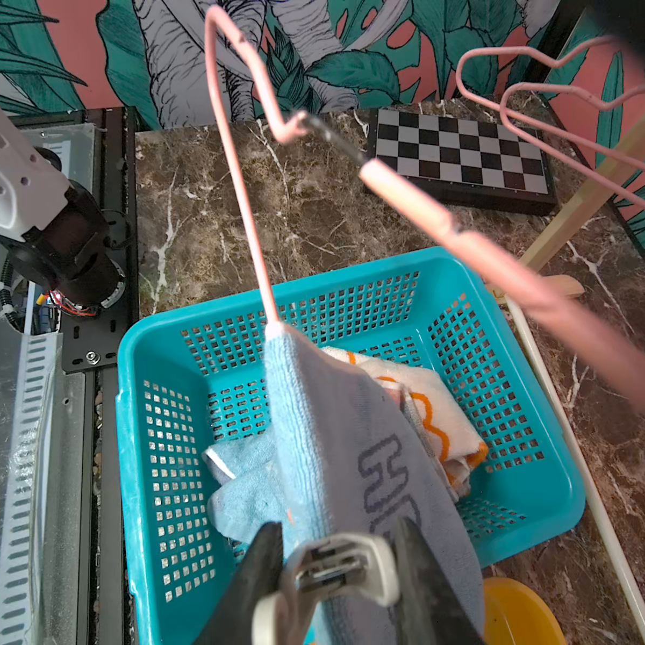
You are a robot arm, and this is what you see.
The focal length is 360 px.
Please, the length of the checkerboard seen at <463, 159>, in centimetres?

The object referred to as the checkerboard seen at <463, 159> is roughly 27.0 centimetres long.

